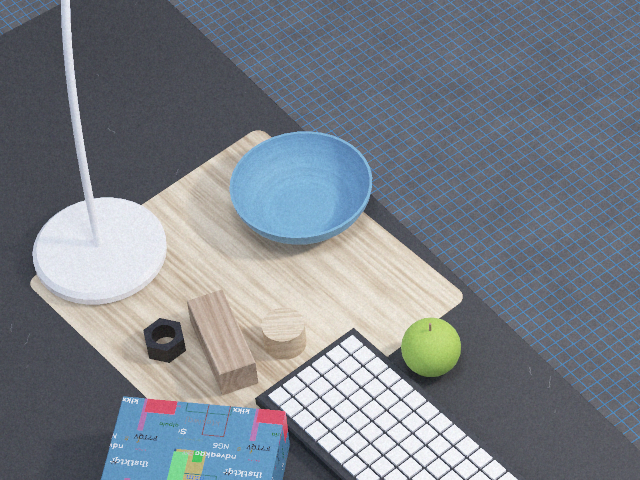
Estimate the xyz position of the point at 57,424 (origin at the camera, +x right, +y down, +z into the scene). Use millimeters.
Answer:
(-262, 184, 2174)

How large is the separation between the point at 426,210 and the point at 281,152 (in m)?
0.87

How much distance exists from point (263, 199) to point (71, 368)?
28.8cm

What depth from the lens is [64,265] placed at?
89.96 inches

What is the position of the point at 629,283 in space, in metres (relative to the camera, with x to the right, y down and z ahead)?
(0.440, 0.062, 3.092)

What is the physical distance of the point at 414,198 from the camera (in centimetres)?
322.3

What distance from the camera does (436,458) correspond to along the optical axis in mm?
2100

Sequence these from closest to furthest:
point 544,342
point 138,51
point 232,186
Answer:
point 232,186
point 138,51
point 544,342

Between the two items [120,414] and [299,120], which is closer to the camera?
[120,414]

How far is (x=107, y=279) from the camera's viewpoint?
2.27 meters

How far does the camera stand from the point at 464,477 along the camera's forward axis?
6.827 feet

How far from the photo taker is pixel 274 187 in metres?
2.35

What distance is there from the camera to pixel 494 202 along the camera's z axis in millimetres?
3207

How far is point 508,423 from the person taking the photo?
213.9 centimetres

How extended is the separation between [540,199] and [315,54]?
46.5cm

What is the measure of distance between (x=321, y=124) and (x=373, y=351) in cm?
118.1

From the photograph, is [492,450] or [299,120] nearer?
[492,450]
